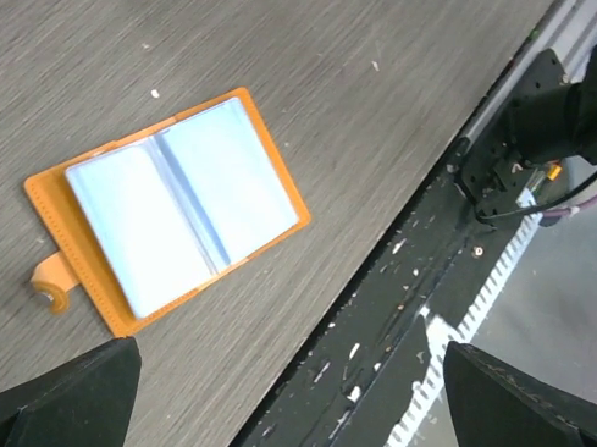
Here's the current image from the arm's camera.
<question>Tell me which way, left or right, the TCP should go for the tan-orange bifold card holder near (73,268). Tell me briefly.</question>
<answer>Left, no doubt.</answer>
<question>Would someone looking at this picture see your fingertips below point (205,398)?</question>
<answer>No.</answer>
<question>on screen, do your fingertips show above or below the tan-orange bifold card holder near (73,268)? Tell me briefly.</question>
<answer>The fingertips appear below the tan-orange bifold card holder near (73,268) in the picture.</answer>
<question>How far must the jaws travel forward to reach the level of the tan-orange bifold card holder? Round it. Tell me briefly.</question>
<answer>Approx. 12 centimeters.</answer>
